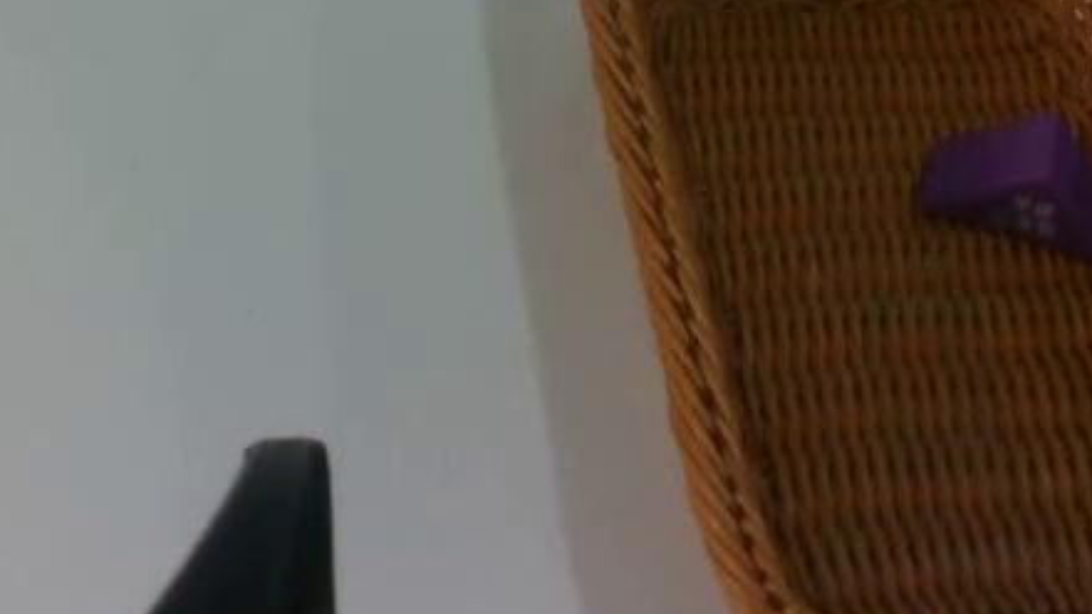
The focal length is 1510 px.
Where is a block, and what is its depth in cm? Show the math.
Pixel: (1028, 184)
Opposite edges: (1013, 236), (1048, 112)
Size in pixels = √((1048 − 1013)² + (236 − 112)²) = 129 px
Real size ≈ 4.0 cm
Depth = focal length × real size ÷ size in pixels = 1510 × 4.0 ÷ 129 = 46.8 cm
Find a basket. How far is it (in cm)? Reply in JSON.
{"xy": [642, 152], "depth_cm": 44.2}
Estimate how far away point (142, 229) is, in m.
0.50
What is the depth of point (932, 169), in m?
0.50
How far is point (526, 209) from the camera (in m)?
0.51
